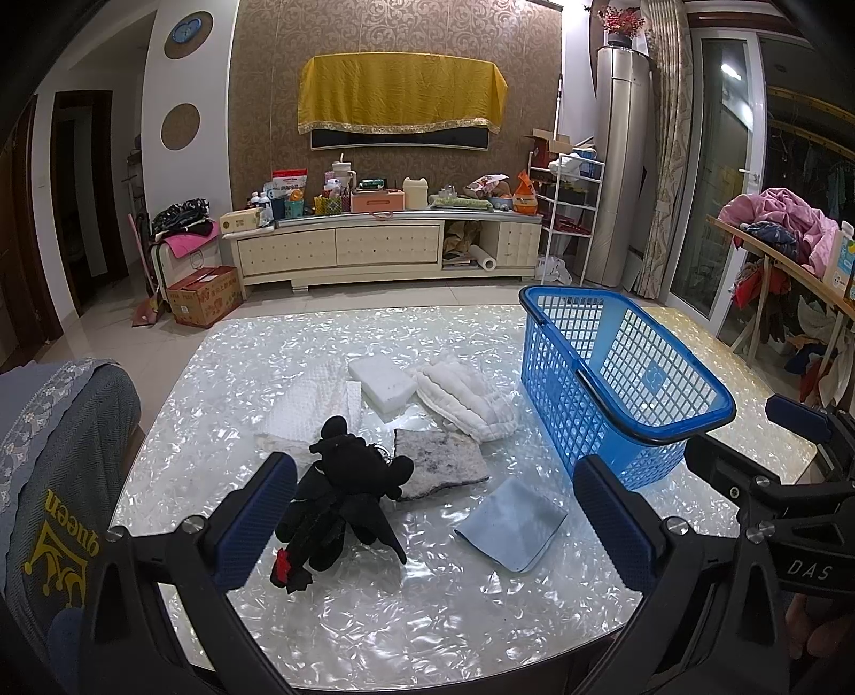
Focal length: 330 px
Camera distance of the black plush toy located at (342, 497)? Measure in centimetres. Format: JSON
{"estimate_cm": 25.1}

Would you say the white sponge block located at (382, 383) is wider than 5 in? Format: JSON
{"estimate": false}

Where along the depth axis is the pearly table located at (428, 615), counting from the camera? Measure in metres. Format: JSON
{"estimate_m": 0.201}

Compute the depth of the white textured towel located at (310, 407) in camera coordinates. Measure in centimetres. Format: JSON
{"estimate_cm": 34.5}

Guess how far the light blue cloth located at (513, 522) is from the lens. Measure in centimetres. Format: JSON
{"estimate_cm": 27.1}

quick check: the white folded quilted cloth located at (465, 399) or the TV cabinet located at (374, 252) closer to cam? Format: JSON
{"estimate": "white folded quilted cloth"}

